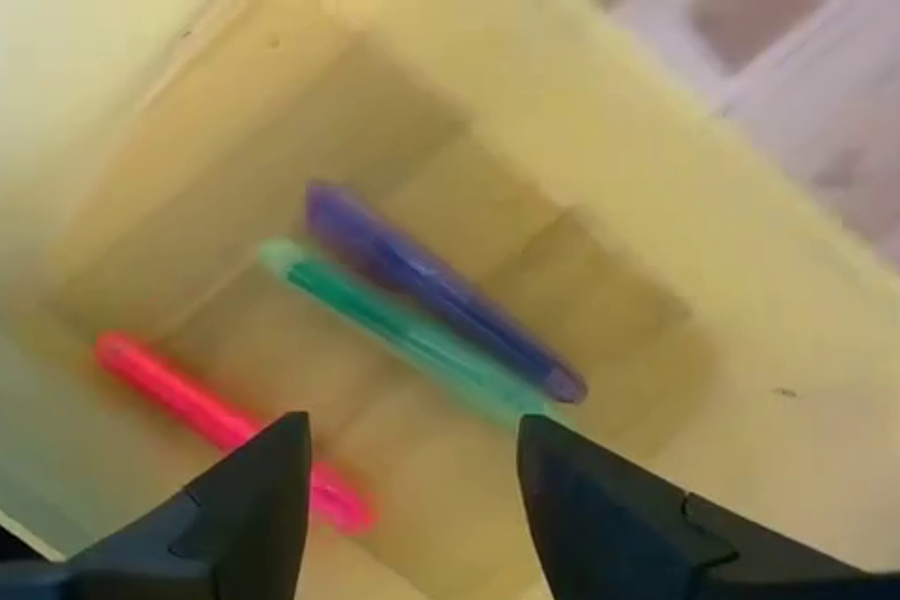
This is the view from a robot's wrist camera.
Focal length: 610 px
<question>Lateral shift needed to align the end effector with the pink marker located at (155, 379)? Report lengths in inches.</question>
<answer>2.7 to the left</answer>
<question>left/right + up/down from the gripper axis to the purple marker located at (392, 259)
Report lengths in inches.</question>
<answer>0.2 to the left, then 0.8 up</answer>
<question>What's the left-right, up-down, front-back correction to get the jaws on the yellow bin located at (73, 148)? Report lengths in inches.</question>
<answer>3.5 to the left, then 1.9 up, then 2.7 forward</answer>
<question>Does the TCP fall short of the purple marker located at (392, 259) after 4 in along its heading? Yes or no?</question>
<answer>No.</answer>
